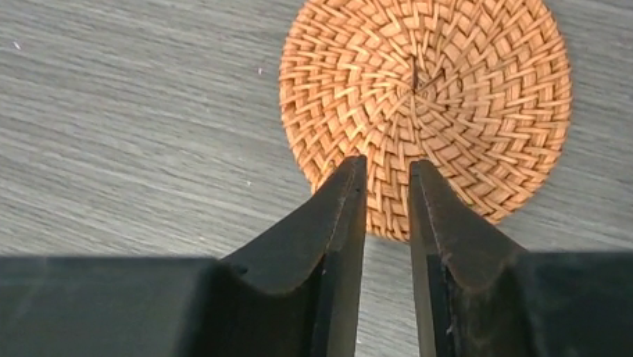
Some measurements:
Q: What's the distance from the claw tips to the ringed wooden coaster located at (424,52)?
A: 46 millimeters.
